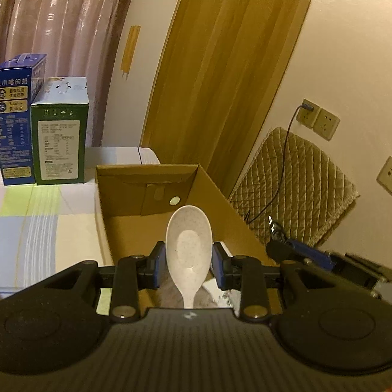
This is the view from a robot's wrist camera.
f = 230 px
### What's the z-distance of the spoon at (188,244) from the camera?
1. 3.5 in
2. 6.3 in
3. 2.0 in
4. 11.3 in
2. 6.3 in

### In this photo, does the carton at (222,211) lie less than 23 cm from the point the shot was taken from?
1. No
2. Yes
1. No

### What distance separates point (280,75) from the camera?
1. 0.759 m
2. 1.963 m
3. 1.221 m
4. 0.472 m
1. 0.759 m

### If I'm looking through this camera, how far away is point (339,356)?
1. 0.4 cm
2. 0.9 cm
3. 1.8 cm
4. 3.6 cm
4. 3.6 cm

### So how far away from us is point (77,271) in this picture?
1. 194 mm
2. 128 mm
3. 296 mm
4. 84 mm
4. 84 mm

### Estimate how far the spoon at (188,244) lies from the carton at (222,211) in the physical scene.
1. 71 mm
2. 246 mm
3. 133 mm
2. 246 mm

